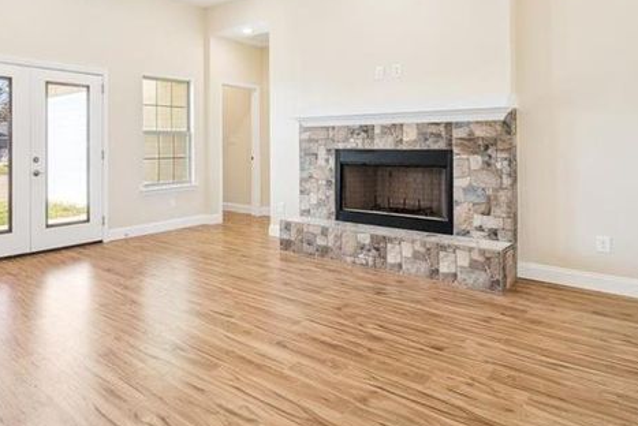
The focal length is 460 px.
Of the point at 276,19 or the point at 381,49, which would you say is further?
the point at 276,19

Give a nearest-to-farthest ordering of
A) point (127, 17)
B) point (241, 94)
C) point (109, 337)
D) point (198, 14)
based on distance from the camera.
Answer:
1. point (109, 337)
2. point (127, 17)
3. point (198, 14)
4. point (241, 94)

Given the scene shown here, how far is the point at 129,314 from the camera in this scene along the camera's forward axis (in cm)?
319

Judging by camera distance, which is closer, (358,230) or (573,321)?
(573,321)

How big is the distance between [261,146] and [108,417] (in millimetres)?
6400

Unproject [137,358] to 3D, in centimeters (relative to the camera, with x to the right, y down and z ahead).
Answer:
(-105, 83, 255)

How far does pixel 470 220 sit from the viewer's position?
4.66m

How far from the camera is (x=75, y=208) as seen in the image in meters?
5.06

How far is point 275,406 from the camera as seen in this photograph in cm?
224

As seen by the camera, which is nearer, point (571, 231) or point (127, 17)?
point (571, 231)

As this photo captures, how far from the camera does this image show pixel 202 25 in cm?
655

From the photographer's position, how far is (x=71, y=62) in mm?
4775

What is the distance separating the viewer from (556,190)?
4.57m

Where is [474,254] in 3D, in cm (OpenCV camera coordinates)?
(121, 32, 433)

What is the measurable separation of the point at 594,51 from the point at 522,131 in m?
0.80

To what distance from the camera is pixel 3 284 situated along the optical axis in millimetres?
3598

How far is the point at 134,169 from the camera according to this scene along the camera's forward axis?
18.7 feet

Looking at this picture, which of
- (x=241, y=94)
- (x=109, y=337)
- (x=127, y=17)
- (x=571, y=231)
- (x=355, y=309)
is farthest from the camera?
(x=241, y=94)

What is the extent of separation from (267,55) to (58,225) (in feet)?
15.1

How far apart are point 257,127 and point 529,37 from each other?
451 centimetres

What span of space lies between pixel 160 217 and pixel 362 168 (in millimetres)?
2860

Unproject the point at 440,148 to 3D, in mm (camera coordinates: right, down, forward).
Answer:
(1065, -642, 4723)

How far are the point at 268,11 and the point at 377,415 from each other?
5.28 m
